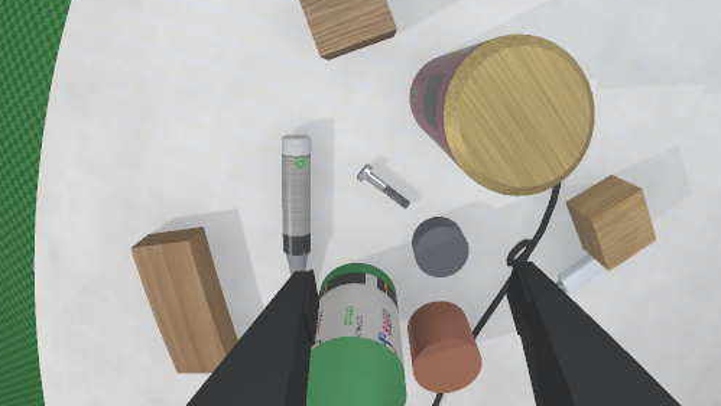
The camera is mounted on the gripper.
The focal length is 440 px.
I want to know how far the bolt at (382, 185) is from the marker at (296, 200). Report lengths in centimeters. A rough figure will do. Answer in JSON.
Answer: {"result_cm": 5}
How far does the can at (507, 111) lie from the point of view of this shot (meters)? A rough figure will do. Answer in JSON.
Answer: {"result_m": 0.13}
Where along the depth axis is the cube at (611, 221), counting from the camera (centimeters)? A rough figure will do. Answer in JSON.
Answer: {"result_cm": 23}
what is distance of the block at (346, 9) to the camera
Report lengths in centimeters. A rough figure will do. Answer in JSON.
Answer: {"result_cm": 20}
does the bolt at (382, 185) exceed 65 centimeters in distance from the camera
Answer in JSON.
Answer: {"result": false}
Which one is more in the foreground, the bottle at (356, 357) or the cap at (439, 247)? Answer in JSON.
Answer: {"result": "bottle"}
